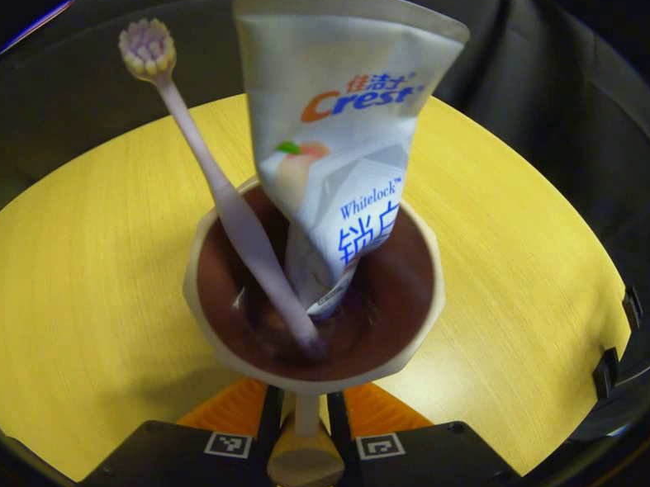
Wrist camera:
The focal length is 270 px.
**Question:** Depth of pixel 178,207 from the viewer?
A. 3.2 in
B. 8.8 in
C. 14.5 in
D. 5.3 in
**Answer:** B

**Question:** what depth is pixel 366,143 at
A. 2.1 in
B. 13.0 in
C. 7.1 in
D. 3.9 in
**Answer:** A

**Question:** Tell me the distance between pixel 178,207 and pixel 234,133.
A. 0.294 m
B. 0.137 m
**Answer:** B

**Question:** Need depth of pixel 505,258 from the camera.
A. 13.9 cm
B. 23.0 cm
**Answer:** B

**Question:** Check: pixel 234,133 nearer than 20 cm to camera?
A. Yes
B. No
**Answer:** B

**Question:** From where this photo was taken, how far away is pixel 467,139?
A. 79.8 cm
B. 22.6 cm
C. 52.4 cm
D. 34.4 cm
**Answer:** D

